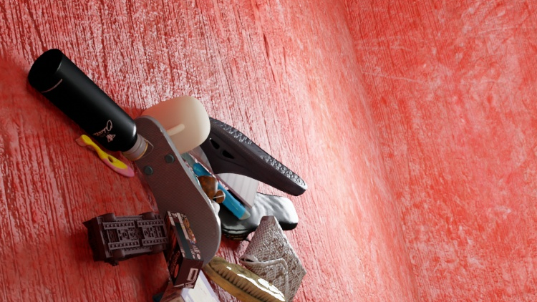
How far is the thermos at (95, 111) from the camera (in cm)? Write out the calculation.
Edges: (36, 59), (140, 157)
Actual size across the view ≈ 20.9 cm
Apparent size = √((140 − 36)² + (157 − 59)²) = 143 px
Focal length ≈ 660 px
Distance from the camera = focal length × actual size ÷ apparent size = 660 × 20.9 ÷ 143 = 96.5 cm
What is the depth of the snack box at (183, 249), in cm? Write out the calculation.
Edges: (172, 212), (190, 288)
Actual size across the view ≈ 12.1 cm
Apparent size = √((190 − 172)² + (288 − 212)²) = 78 px
Distance from the camera = focal length × actual size ÷ apparent size = 660 × 12.1 ÷ 78 = 102.4 cm
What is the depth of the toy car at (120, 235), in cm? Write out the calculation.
Edges: (89, 246), (165, 224)
Actual size across the view ≈ 11.2 cm
Apparent size = √((165 − 89)² + (246 − 224)²) = 79 px
Distance from the camera = focal length × actual size ÷ apparent size = 660 × 11.2 ÷ 79 = 93.6 cm
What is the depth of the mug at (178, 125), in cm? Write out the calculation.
Edges: (162, 101), (203, 142)
Actual size across the view ≈ 10.0 cm
Apparent size = √((203 − 162)² + (142 − 101)²) = 58 px
Distance from the camera = focal length × actual size ÷ apparent size = 660 × 10.0 ÷ 58 = 113.8 cm
